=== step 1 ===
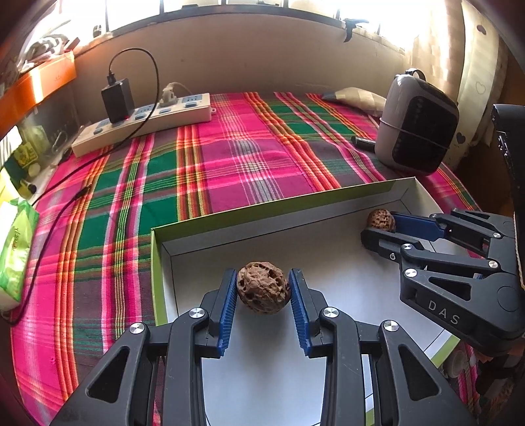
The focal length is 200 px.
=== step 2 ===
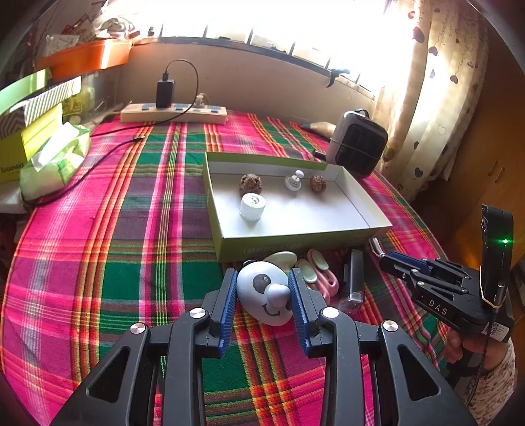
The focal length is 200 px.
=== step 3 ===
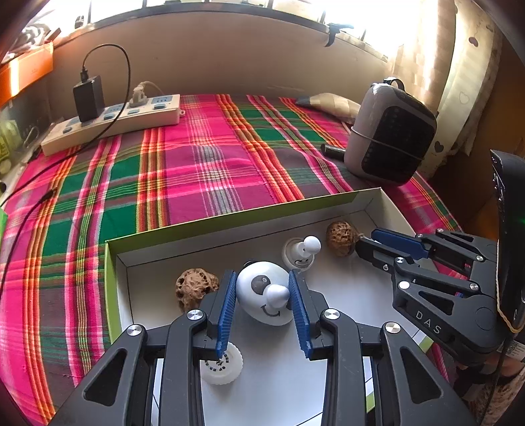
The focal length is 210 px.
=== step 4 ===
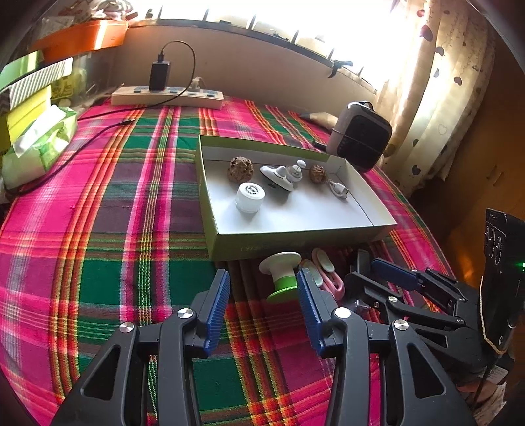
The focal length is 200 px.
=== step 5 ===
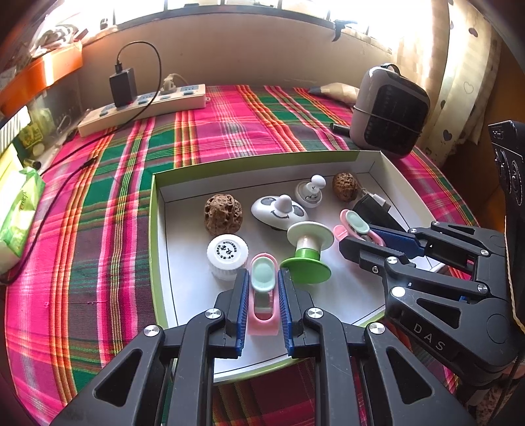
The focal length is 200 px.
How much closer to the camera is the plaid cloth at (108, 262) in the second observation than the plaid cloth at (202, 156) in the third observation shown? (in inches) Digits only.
2.8
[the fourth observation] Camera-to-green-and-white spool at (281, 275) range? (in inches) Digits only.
5.6
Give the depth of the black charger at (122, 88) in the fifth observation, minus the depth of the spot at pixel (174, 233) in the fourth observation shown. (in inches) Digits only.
2.5
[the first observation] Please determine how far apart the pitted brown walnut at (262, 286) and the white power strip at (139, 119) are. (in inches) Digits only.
11.7
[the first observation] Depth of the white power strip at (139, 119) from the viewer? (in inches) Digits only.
9.2
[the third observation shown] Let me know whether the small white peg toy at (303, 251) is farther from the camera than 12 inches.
no
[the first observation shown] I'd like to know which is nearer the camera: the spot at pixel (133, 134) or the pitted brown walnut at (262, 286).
pitted brown walnut at (262, 286)
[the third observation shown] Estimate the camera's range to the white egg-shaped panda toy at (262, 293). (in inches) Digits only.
4.2
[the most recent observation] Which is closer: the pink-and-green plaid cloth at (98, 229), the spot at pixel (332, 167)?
pink-and-green plaid cloth at (98, 229)
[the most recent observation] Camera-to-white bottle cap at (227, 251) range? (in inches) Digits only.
4.9
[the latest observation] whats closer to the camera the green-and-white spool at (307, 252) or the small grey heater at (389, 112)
green-and-white spool
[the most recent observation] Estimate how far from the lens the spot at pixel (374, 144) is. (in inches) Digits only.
9.7
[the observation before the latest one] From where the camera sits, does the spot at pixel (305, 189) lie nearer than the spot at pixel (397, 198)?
yes
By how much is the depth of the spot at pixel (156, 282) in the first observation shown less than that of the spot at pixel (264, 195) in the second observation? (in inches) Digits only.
6.7
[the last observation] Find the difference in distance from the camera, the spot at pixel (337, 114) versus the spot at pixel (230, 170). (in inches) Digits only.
7.1
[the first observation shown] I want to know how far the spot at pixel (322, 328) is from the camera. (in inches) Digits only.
2.8
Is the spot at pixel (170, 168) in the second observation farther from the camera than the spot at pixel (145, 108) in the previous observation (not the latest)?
no
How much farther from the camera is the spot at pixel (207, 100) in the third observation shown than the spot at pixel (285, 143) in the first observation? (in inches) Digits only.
3.9
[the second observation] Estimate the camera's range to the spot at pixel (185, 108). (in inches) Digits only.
15.2
